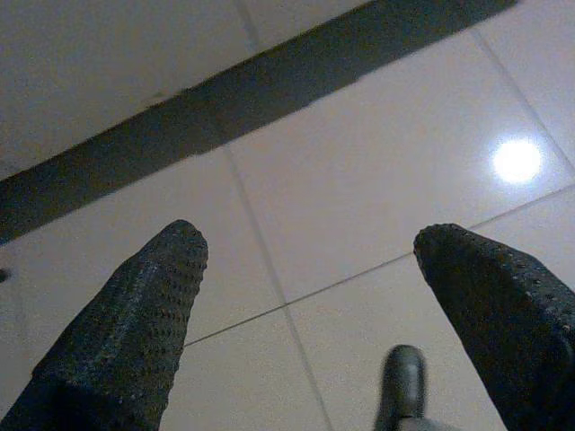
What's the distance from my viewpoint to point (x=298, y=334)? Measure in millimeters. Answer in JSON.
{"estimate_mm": 643}
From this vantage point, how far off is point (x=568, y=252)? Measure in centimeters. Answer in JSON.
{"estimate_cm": 58}
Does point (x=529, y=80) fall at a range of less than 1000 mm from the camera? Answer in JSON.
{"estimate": true}
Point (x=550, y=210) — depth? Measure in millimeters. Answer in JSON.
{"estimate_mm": 602}
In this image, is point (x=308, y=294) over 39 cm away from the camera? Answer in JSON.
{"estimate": true}
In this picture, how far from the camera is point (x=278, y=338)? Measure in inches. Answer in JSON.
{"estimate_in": 26}
